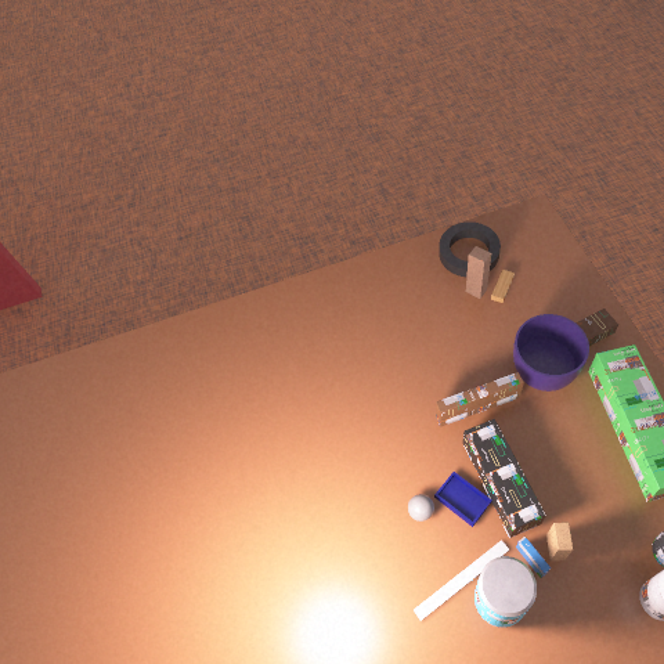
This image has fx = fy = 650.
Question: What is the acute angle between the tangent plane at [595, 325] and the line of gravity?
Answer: 89°

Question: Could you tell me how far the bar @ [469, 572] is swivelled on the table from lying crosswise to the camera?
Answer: 33°

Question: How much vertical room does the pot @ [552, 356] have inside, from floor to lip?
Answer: 64 mm

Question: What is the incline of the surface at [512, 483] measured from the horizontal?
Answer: 0°

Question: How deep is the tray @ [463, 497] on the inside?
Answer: 11 mm

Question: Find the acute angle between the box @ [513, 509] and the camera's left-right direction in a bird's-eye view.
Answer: 71°

